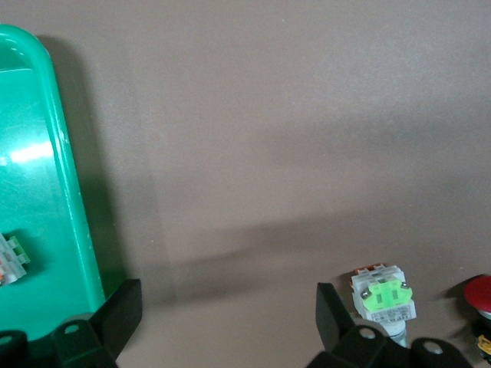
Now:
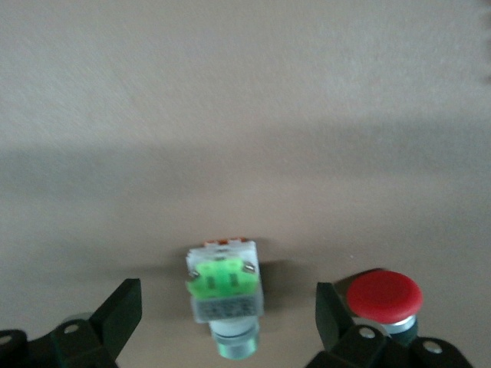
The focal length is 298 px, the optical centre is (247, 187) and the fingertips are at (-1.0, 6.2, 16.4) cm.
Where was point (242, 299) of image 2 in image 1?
[401, 308]
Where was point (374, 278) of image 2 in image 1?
[481, 282]
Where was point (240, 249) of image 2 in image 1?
[391, 272]
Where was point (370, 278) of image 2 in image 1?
[480, 282]
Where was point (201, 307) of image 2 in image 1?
[373, 317]
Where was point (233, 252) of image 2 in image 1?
[387, 275]
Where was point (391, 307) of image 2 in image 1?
out of view
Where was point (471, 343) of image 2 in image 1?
out of view
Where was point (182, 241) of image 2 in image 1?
[338, 271]
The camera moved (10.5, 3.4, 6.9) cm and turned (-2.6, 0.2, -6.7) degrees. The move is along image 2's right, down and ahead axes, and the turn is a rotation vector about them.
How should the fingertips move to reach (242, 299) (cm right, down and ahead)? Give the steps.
Match in image 1: (401, 308)
Lens distortion: small
Without the rotation = (401, 308) rotated by (2.6, -0.2, 6.7) degrees = (383, 309)
Parallax in x = 383 - 242 = 141 px
Pixels from centre = 383 - 247 = 136 px
Depth = (focal length * move right - pixels from centre * move ahead) / parallax = (298 * 10.5 - 136 * 6.9) / 141 = (3129 - 938.4) / 141 = 2190.6 / 141 = 15.5 cm
Right of the camera = (x - centre x) * depth / focal length = (242 - 247) * 15.5 / 298 = -0.3 cm
Down from the camera = (y - centre y) * depth / focal length = (299 - 187) * 15.5 / 298 = 5.8 cm
From the fingertips = (right, down, depth) - fingertips = (-0.3, 5.8, 15.5) - (-1.0, 6.2, 16.4) = (0.7, -0.4, -0.9) cm
Between the fingers? yes
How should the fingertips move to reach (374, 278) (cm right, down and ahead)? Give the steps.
Match in image 1: (481, 282)
Lens distortion: small
Without the rotation = (481, 282) rotated by (2.6, -0.2, 6.7) degrees = (464, 293)
Parallax in x = 464 - 374 = 90 px
Pixels from centre = 464 - 247 = 217 px
Depth = (focal length * move right - pixels from centre * move ahead) / parallax = (298 * 10.5 - 217 * 6.9) / 90 = (3129 - 1497.3) / 90 = 1631.7 / 90 = 18.1 cm
Right of the camera = (x - centre x) * depth / focal length = (374 - 247) * 18.1 / 298 = 7.7 cm
Down from the camera = (y - centre y) * depth / focal length = (278 - 187) * 18.1 / 298 = 5.5 cm
From the fingertips = (right, down, depth) - fingertips = (7.7, 5.5, 18.1) - (-1.0, 6.2, 16.4) = (8.7, -0.7, 1.7) cm
Between the fingers? no
